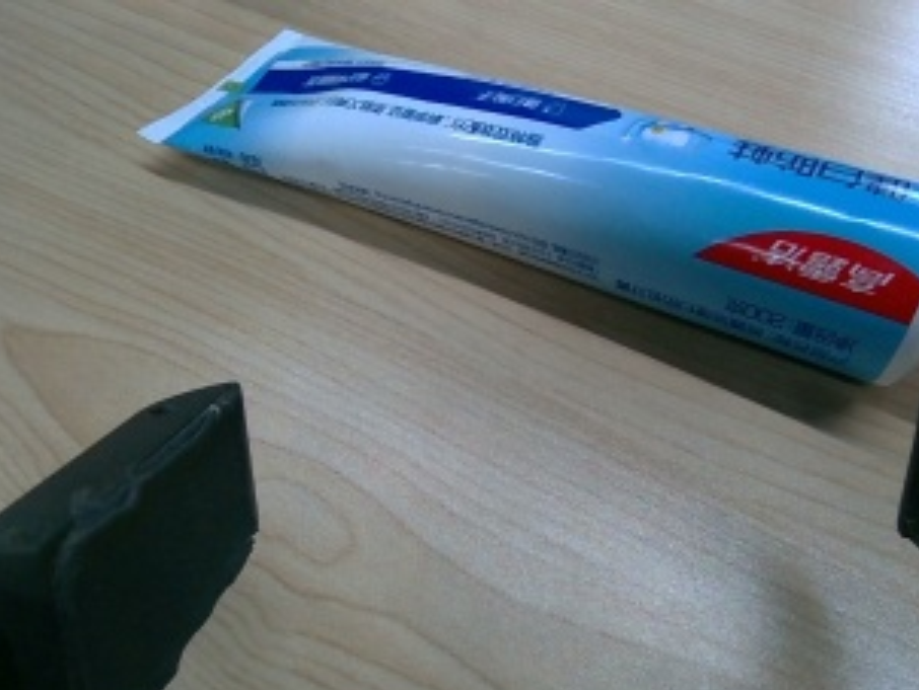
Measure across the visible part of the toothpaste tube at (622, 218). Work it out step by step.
Physical size ≈ 3.6 cm
Opposite edges: (603, 289), (650, 116)
Size in pixels = sqrt((650 - 603)^2 + (289 - 116)^2) = 179 px
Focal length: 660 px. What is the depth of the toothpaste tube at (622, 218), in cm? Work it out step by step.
Depth = focal length * physical size / size in pixels = 660 * 3.6 / 179 = 13.3 cm
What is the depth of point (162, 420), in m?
0.076
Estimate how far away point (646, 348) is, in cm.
14.3
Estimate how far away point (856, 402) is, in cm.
13.4
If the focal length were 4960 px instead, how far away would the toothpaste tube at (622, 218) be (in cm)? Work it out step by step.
Depth = focal length * physical size / size in pixels = 4960 * 3.6 / 179 = 99.8 cm
